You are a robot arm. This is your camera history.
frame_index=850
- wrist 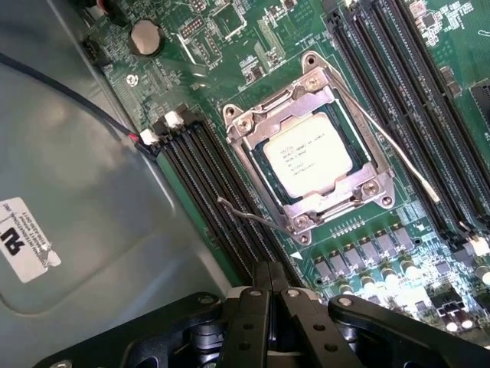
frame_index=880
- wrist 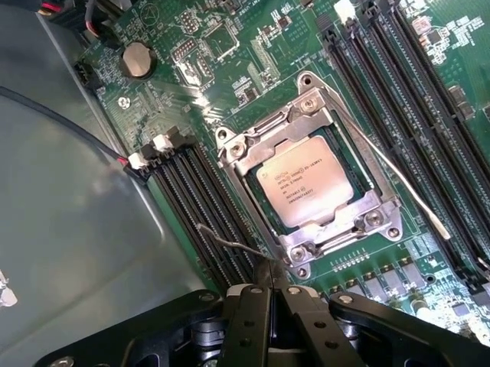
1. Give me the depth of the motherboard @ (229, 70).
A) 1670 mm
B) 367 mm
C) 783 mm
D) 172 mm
D
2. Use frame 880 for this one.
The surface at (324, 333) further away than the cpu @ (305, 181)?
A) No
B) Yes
A
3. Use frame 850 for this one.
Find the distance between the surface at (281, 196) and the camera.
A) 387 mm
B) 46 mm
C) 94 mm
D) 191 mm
D
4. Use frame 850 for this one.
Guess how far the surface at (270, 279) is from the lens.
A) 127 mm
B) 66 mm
A
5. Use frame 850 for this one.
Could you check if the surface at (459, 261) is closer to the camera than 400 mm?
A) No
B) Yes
B
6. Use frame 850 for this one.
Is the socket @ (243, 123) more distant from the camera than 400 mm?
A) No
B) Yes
A
